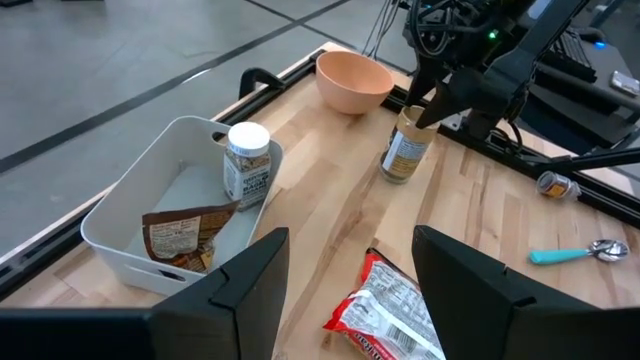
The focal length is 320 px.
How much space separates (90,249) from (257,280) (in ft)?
1.187

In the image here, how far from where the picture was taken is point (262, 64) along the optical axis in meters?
2.373

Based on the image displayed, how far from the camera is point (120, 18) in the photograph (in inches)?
94.18

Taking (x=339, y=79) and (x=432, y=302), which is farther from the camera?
(x=339, y=79)

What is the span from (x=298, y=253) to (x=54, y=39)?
256.7 centimetres

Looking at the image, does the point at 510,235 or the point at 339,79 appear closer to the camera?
the point at 510,235

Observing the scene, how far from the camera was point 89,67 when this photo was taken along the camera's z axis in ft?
6.344

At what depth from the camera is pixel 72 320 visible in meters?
0.035

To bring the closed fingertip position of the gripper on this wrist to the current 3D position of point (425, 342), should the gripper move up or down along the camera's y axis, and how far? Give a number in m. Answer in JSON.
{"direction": "down", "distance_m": 0.140}

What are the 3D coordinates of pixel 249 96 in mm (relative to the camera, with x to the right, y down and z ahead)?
(-129, -152, 568)

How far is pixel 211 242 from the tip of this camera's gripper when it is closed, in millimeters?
243

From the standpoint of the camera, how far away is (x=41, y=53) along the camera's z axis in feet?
6.312

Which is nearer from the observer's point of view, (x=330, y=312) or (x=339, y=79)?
(x=330, y=312)

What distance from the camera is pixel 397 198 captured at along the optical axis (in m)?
0.502

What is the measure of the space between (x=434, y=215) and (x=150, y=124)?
5.481ft

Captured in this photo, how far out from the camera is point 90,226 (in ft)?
0.901

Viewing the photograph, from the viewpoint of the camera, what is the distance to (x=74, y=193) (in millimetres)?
1340

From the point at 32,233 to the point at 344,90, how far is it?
52.23 inches

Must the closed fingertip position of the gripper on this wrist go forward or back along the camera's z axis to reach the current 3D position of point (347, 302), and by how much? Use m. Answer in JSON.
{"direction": "forward", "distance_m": 0.231}

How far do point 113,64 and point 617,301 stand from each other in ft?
8.192

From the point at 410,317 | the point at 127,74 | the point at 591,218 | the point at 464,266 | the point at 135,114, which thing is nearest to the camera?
the point at 464,266

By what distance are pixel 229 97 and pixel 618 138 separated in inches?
79.79

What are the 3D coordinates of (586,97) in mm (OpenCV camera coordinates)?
(748, -243, 909)

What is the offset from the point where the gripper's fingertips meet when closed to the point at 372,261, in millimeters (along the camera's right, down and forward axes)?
(49, 75, 278)

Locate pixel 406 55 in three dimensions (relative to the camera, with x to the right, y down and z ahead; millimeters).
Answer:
(764, -1167, 2949)

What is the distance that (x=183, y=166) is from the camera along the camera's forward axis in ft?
1.414

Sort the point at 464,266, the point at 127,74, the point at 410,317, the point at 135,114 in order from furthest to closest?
the point at 127,74, the point at 135,114, the point at 410,317, the point at 464,266
